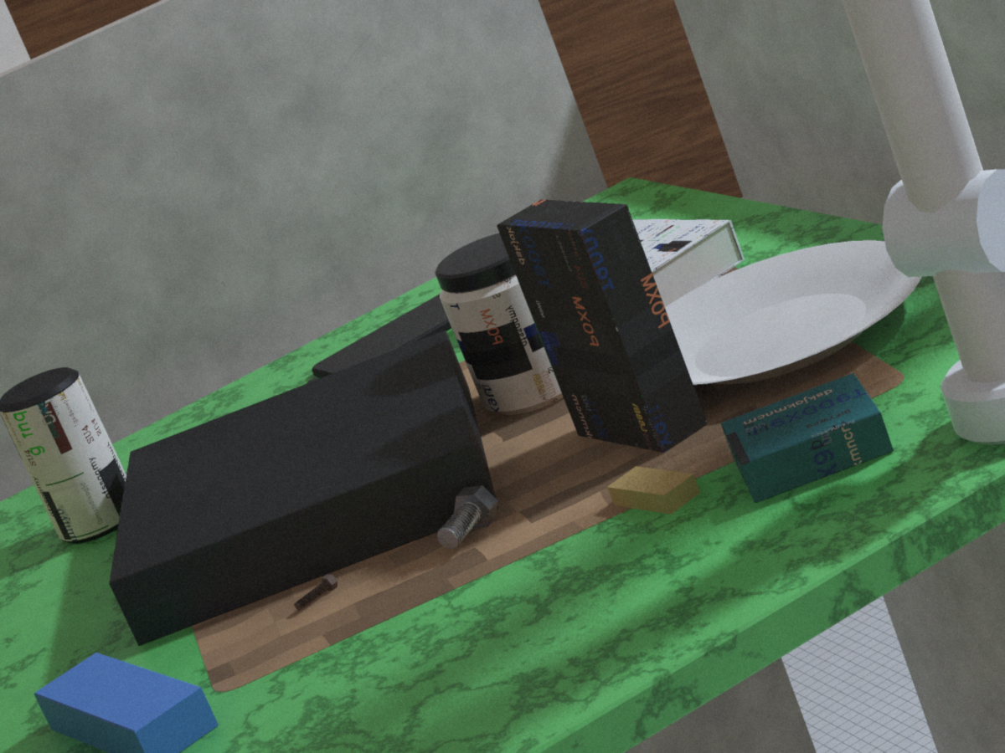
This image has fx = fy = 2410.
Q1. Camera-to-spot at pixel (460,625) range?
1. 146 cm 2. 612 cm 3. 299 cm
A1. 1

Q2. From where this photo was taken, how far away is the bolt located at (468,515)?
1. 36 cm 2. 17 cm 3. 75 cm 4. 156 cm
A2. 4

Q3. Distance from camera to the jar located at (496,329) minus distance to the spot at pixel (959,221): what is it?
1. 35 cm 2. 24 cm
A3. 1

